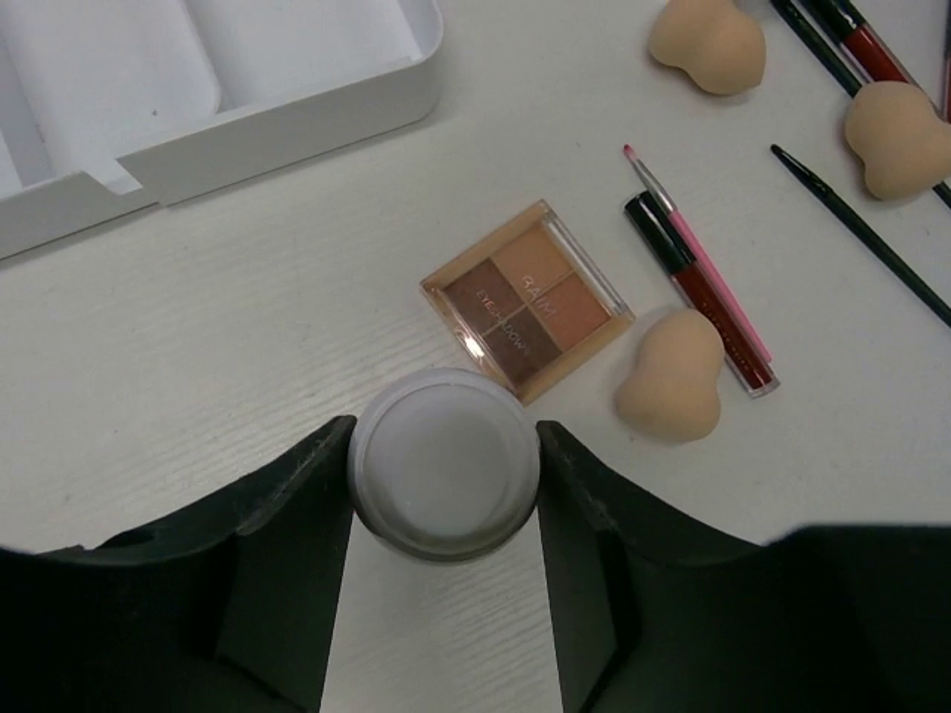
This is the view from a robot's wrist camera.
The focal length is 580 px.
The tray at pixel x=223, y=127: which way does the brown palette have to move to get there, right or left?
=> left
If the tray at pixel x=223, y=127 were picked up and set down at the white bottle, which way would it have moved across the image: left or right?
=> right
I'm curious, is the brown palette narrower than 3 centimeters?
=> Nope.
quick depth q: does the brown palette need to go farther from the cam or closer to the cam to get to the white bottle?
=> closer
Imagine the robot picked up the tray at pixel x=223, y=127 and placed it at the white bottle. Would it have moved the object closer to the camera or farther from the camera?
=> closer
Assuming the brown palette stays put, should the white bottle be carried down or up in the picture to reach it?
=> up
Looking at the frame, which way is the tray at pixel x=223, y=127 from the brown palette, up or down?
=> up
